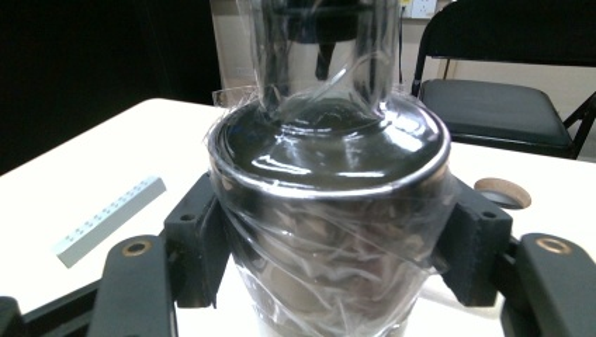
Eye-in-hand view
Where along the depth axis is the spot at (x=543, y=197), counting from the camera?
30 centimetres

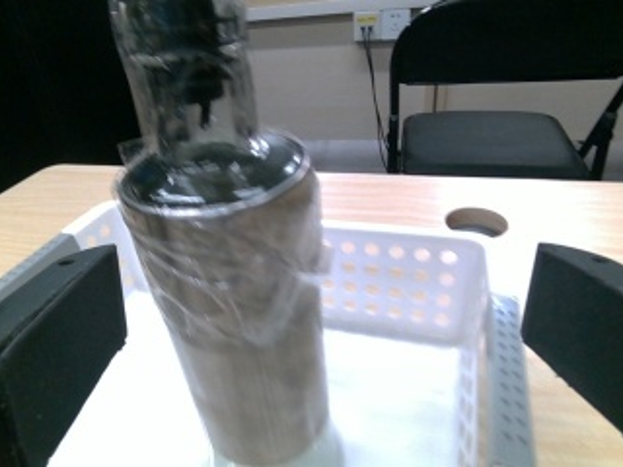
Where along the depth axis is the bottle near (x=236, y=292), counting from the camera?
11 centimetres

